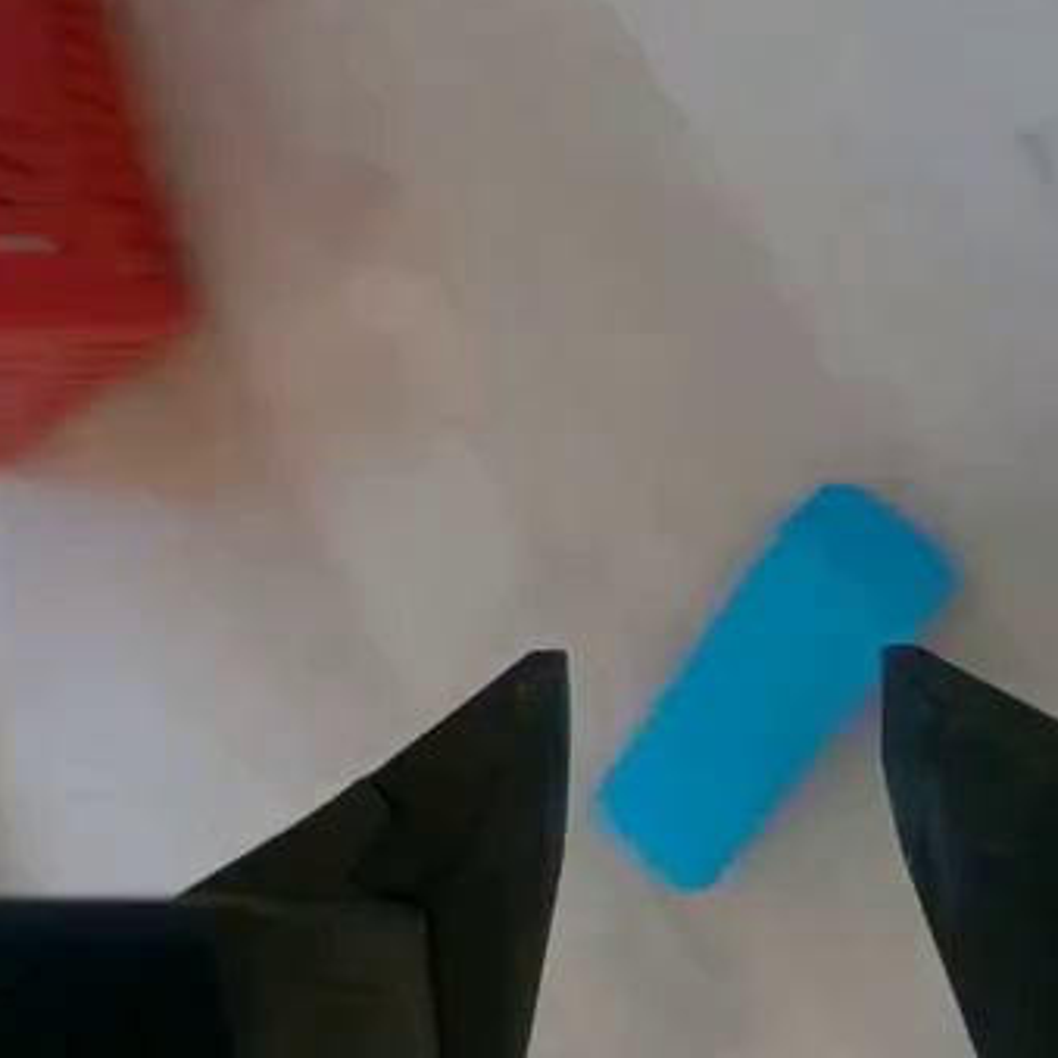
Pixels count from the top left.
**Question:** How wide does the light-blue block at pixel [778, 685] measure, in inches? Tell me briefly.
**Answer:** The width across the light-blue block at pixel [778, 685] works out to 0.8 inches.

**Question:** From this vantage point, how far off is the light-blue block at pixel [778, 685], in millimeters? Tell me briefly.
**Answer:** The camera is separated from the light-blue block at pixel [778, 685] by 129 millimeters.

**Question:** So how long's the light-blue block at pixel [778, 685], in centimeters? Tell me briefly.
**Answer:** End to end, the light-blue block at pixel [778, 685] spans about 5.8 centimeters.

